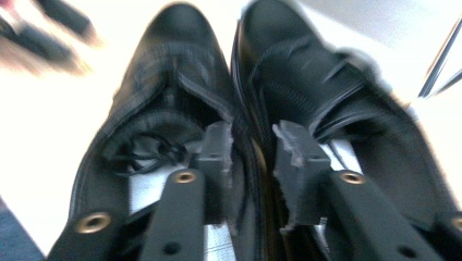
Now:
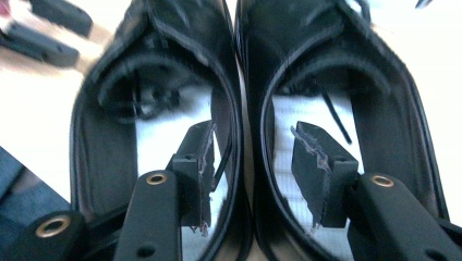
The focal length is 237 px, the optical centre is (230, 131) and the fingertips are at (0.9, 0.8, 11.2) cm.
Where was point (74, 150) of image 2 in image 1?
[77, 194]
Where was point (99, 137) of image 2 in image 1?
[98, 188]
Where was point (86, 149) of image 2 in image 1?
[86, 196]
